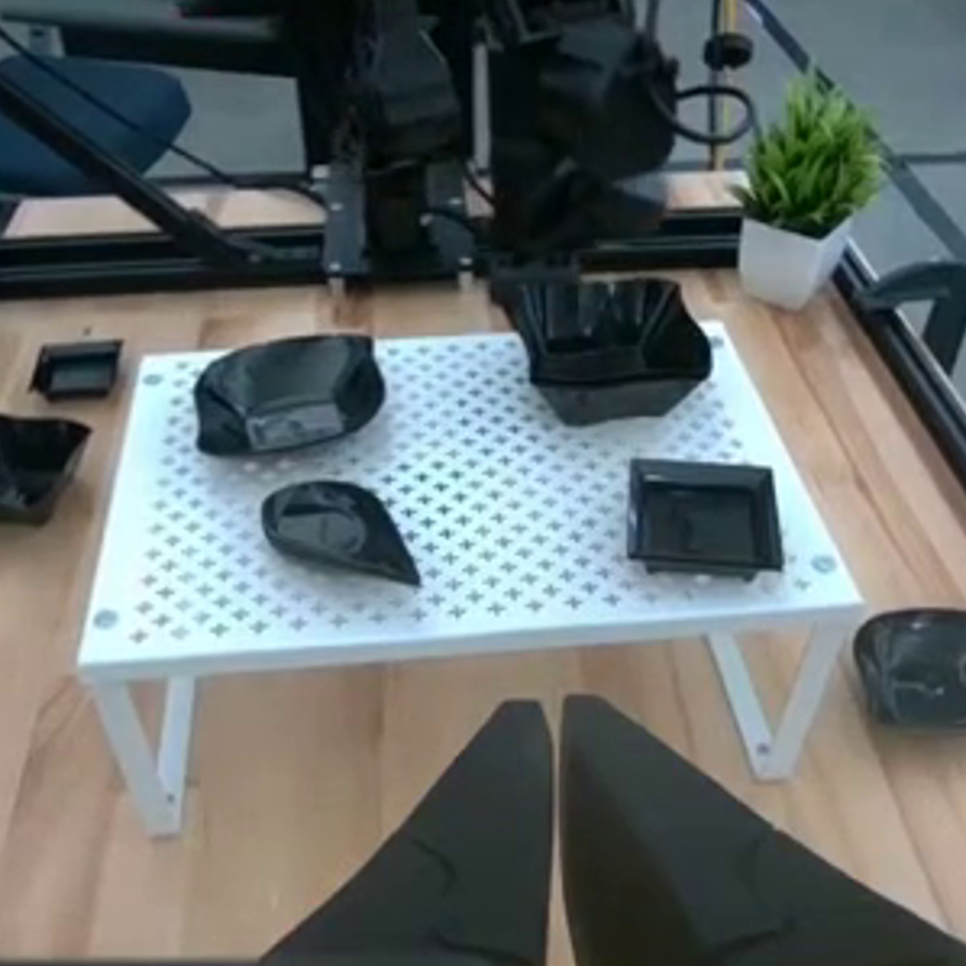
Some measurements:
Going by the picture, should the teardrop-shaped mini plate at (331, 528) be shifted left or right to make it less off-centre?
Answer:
Right
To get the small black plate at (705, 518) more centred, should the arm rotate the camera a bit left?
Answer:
No
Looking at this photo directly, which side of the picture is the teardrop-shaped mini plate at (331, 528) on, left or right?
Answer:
Left
